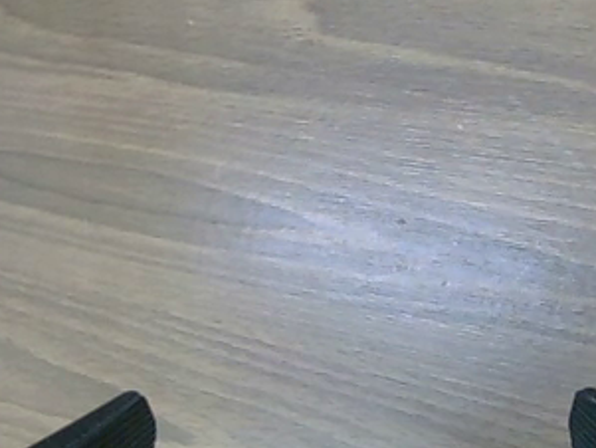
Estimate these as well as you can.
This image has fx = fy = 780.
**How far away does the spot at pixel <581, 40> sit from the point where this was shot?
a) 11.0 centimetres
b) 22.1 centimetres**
b

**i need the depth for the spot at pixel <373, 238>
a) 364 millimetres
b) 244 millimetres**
b

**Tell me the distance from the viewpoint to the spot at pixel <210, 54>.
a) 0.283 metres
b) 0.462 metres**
a

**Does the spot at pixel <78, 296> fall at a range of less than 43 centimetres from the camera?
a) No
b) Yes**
b

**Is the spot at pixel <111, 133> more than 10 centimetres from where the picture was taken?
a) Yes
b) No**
a

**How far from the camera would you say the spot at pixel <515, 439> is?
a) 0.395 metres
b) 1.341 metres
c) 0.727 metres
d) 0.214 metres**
d

